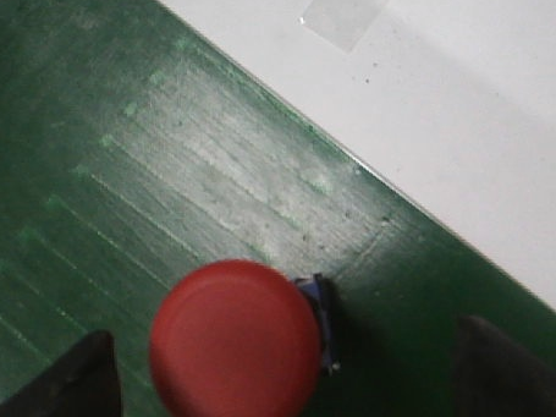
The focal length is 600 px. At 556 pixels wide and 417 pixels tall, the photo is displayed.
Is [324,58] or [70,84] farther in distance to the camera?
[324,58]

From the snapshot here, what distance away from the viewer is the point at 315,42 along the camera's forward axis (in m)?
0.287

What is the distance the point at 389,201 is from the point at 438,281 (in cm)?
3.1

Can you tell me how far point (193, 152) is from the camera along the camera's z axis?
8.53 inches

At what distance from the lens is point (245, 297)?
121mm

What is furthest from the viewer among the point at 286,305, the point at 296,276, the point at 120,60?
the point at 120,60

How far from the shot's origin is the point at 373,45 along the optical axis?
0.283m

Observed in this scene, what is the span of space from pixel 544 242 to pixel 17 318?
213 mm

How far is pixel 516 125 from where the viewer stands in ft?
0.880

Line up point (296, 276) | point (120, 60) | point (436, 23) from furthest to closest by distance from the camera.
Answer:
point (436, 23) → point (120, 60) → point (296, 276)

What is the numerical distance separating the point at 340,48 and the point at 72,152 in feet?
0.438

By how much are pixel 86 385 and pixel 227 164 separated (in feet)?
0.416

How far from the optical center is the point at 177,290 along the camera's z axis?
0.413ft

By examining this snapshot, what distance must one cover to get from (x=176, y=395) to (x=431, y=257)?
0.107 meters

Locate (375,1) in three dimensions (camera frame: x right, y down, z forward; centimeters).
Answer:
(4.6, -9.8, 28.6)

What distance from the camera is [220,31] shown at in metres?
0.294

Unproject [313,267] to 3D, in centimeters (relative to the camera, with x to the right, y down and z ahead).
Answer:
(1.2, 2.0, 20.3)

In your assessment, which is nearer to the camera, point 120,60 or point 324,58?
point 120,60

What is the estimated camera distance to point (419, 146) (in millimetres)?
272

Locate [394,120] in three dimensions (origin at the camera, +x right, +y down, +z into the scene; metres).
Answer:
(0.053, -0.040, 0.275)

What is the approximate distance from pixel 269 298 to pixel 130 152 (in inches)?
4.69

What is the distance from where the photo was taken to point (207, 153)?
8.50 inches

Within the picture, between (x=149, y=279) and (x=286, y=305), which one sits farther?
(x=149, y=279)
